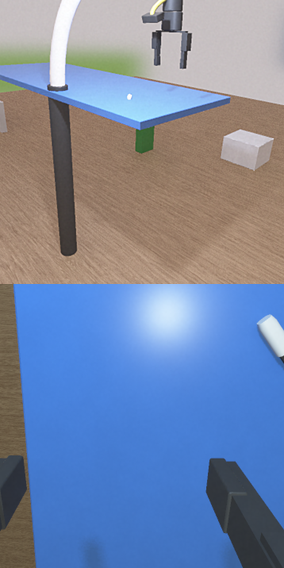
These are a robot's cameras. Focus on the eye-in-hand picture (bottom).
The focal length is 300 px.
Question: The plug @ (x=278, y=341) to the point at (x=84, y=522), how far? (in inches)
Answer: 11.3 in

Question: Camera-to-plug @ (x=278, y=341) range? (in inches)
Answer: 10.7 in

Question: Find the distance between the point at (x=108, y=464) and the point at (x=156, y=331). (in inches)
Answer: 6.0 in

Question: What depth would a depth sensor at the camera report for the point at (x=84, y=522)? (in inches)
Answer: 14.2 in

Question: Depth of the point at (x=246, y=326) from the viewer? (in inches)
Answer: 11.0 in

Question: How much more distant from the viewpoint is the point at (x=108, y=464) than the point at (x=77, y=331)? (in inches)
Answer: 2.3 in

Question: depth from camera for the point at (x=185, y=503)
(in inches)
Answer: 14.0 in

